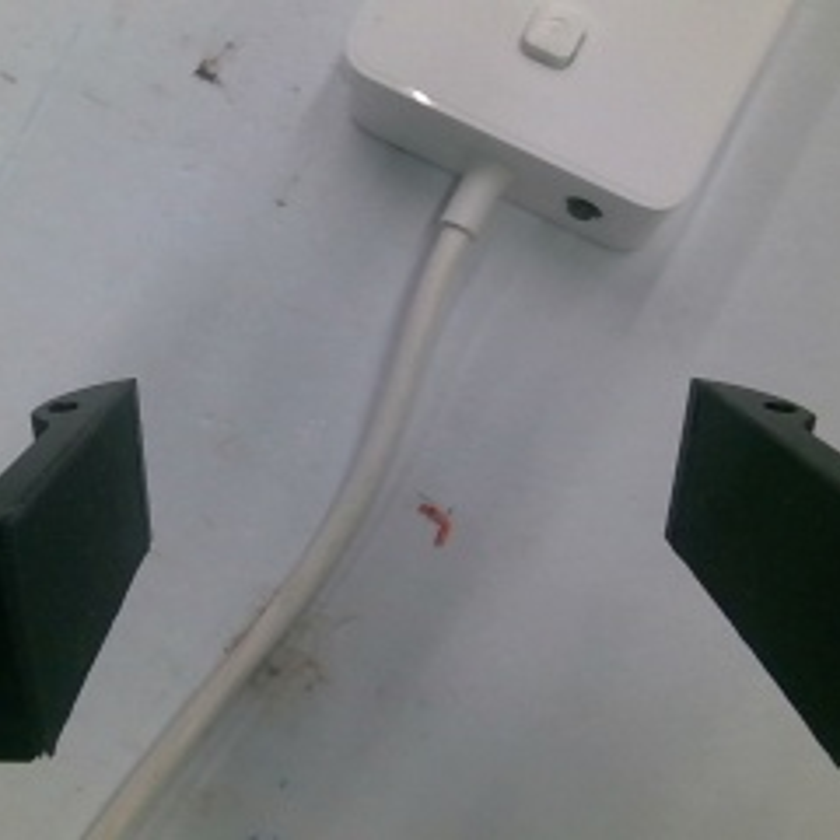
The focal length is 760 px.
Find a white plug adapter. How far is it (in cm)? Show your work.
Pixel: (582, 92)
Opposite edges: (362, 124), (729, 124)
Span in the image = 729 - 362 = 367 px
True span ≈ 8.6 cm
Depth = focal length · true span / span in the image = 760 · 8.6 / 367 = 17.8 cm
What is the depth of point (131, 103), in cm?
20.9
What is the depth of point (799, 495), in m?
0.083
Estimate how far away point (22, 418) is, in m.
0.205
